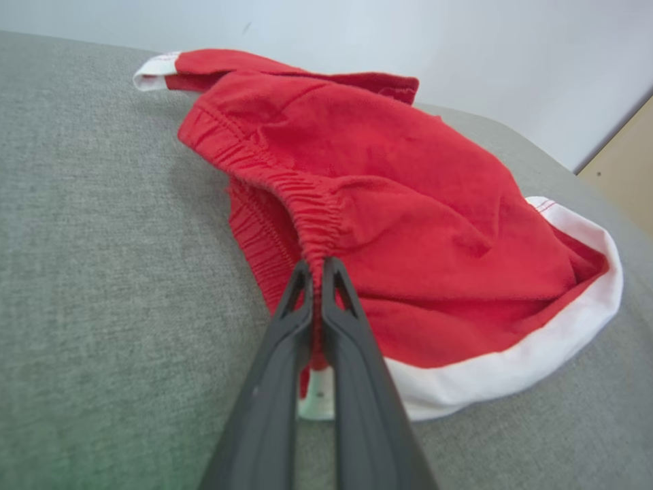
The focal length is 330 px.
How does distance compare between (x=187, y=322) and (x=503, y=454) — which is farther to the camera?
(x=503, y=454)

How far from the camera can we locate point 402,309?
5.08 inches

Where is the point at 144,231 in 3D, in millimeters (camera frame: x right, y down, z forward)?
(-67, -5, 118)

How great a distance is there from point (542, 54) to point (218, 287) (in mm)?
842

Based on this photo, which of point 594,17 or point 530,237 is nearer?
point 530,237

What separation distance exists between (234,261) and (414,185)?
0.085 meters

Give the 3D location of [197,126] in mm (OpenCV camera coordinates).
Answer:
(-52, -48, 130)

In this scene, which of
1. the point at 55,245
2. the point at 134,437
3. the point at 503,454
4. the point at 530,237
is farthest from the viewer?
the point at 530,237

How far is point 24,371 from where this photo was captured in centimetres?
7.7

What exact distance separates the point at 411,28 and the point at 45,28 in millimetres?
498

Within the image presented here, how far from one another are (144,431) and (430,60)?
66.5cm

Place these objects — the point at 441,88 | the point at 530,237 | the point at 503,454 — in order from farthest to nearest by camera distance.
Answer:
1. the point at 441,88
2. the point at 530,237
3. the point at 503,454

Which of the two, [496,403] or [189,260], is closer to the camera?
[189,260]

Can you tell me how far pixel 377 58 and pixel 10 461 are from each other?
0.610 m

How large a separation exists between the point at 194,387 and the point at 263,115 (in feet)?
0.336

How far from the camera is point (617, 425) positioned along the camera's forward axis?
0.164m

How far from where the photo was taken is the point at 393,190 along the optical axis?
0.137 m

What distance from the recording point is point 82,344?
0.285ft

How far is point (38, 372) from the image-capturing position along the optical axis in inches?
3.10

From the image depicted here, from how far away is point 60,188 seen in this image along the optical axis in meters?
0.115

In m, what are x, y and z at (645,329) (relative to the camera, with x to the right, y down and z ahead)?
(0.235, 0.062, 0.244)

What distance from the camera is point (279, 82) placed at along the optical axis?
0.441 ft

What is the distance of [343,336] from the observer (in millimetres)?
74
